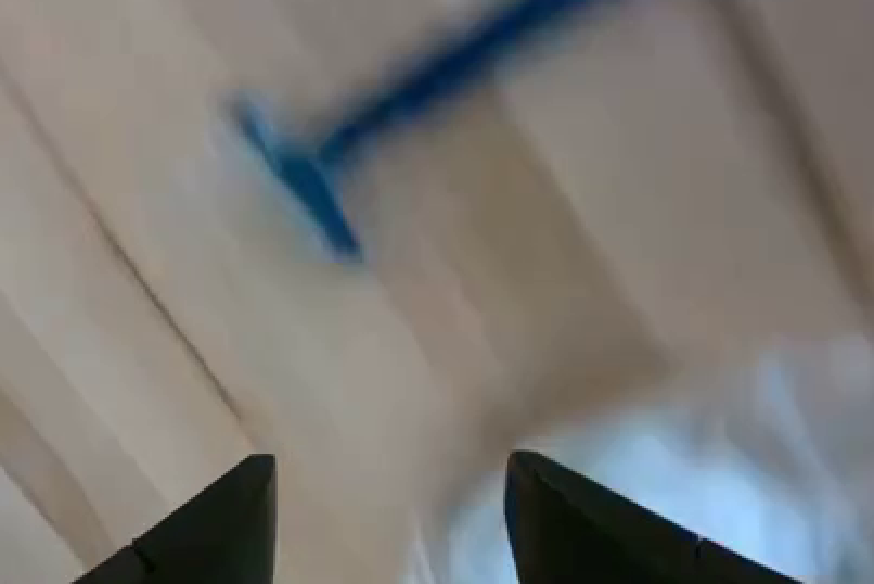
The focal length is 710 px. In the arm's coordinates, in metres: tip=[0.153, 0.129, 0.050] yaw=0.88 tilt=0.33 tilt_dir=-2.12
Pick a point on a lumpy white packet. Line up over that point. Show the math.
Lumpy white packet: at (686, 480)
Where the gripper would land: (468, 359)
Error right in the picture ≈ 0.048 m
Error up in the picture ≈ -0.022 m
Picture right, in the arm's axes = (cos(yaw), sin(yaw)) = (cos(0.88), sin(0.88)) = (0.637, 0.771)
Picture up, in the arm's axes = (-sin(yaw), cos(yaw)) = (-0.771, 0.637)
Move = error right × picture right + error up × picture up = 0.048 × (0.637, 0.771) + (-0.022) × (-0.771, 0.637) = (0.048, 0.023) m
Target = tip + move = (0.153, 0.129) + (0.048, 0.023) = (0.201, 0.152) m
Length of the move = √(0.048² + 0.023²) = 0.053 m
Lined up to begin with (within 0.02 m)? 0.053 ≥ 0.02, so no
